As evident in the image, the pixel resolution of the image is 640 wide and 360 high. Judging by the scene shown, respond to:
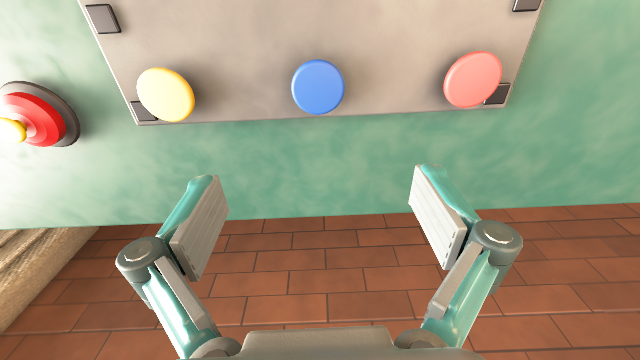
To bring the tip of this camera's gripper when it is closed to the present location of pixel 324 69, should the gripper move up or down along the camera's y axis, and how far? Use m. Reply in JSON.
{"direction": "up", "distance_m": 0.113}

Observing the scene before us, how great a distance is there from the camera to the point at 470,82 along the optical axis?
26.9 centimetres

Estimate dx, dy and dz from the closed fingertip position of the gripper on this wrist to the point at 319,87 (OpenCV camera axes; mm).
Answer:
(1, -99, 133)

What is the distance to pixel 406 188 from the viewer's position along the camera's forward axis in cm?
38.5

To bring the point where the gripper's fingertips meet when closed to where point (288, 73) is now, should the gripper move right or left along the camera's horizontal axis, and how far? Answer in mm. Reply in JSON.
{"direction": "left", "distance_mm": 33}

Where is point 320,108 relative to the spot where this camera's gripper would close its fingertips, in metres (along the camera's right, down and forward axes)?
(0.002, -0.081, 0.146)

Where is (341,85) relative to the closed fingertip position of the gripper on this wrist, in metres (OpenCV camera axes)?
(0.023, -0.101, 0.133)

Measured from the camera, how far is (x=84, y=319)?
34.92 inches

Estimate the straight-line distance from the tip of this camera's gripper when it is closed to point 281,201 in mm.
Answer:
266

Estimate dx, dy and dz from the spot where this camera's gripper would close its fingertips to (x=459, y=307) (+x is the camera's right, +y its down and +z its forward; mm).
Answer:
(39, 30, -66)

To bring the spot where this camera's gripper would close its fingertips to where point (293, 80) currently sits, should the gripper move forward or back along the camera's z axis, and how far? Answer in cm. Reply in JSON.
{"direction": "forward", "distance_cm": 13.0}

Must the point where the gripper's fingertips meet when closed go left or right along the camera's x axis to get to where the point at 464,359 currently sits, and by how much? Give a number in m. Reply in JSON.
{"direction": "right", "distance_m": 0.028}

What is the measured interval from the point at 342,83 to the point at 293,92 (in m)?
0.051

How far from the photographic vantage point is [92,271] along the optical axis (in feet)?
3.432

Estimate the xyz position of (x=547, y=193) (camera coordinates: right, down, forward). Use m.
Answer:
(0.341, 0.020, 0.394)

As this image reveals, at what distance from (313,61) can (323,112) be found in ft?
0.171

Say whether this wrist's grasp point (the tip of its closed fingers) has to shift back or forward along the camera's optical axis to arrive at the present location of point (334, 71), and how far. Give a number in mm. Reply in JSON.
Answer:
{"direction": "forward", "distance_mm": 125}

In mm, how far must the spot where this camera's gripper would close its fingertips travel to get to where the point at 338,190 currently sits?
250

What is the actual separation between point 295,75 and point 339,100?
5.2 centimetres

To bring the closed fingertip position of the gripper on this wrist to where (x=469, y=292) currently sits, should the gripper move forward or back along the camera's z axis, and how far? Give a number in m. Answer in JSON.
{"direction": "back", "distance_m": 0.059}
